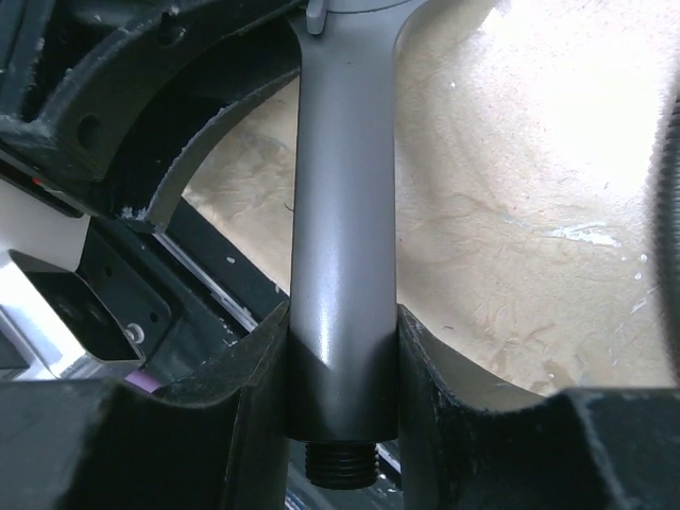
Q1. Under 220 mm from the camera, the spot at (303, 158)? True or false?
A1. true

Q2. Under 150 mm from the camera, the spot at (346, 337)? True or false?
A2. true

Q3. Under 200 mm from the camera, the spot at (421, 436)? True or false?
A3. true

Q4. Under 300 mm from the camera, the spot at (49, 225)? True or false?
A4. true

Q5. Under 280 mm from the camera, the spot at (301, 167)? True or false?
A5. true

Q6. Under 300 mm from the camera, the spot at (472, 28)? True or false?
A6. true

